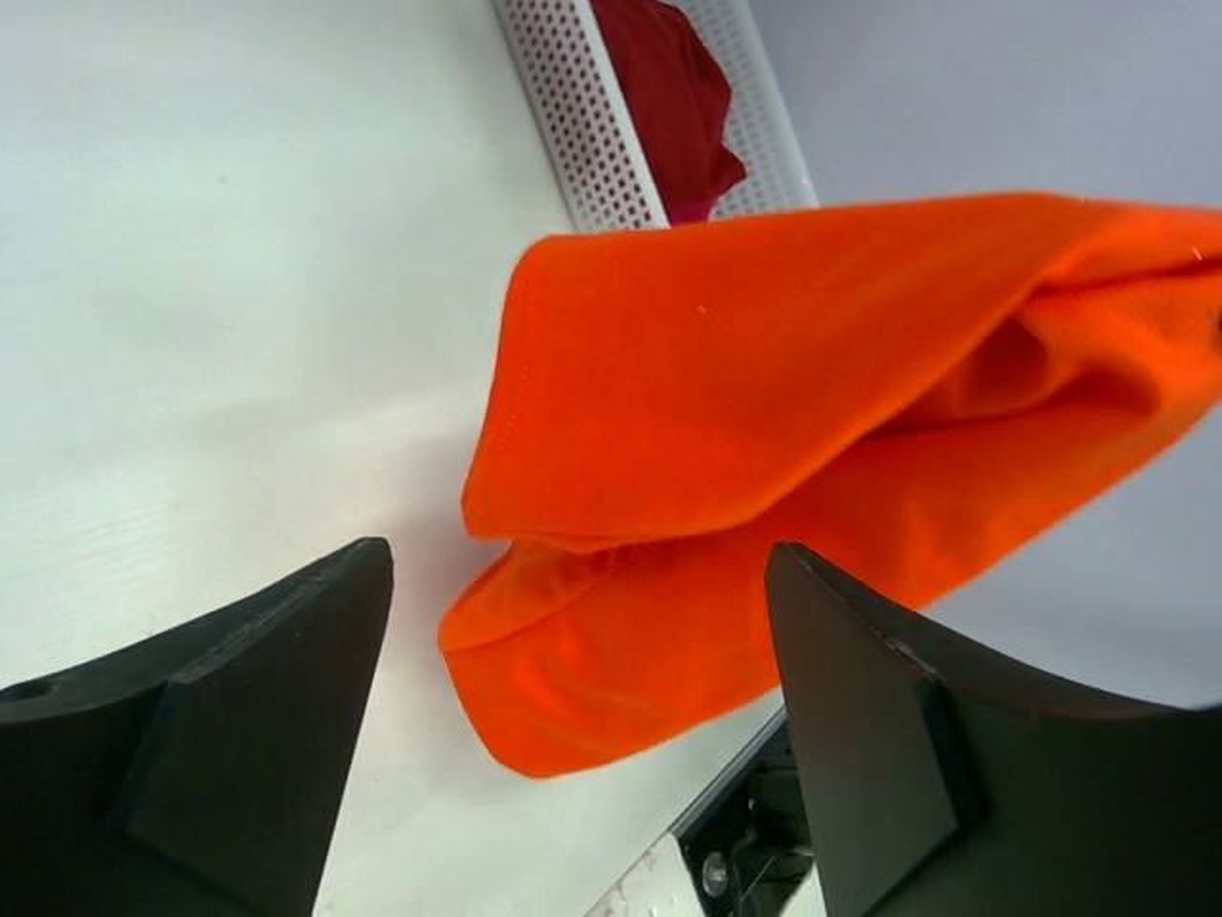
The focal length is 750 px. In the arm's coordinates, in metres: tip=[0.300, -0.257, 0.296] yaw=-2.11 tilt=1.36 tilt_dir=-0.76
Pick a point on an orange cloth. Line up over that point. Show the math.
Orange cloth: at (902, 453)
Where the gripper would land: (159, 672)
Error right in the picture ≈ 0.070 m
Error up in the picture ≈ 0.031 m
Picture right, in the arm's axes = (cos(yaw), sin(yaw)) = (cos(-2.11), sin(-2.11)) = (-0.513, -0.858)
Picture up, in the arm's axes = (-sin(yaw), cos(yaw)) = (0.858, -0.513)
Move = error right × picture right + error up × picture up = 0.070 × (-0.513, -0.858) + 0.031 × (0.858, -0.513) = (-0.009, -0.076) m
New position = tip + move = (0.300, -0.257) + (-0.009, -0.076) = (0.291, -0.333) m
Length of the move = √((-0.009)² + (-0.076)²) = 0.077 m
Lined up to begin with (within 0.02 m)? 0.077 ≥ 0.02, so no
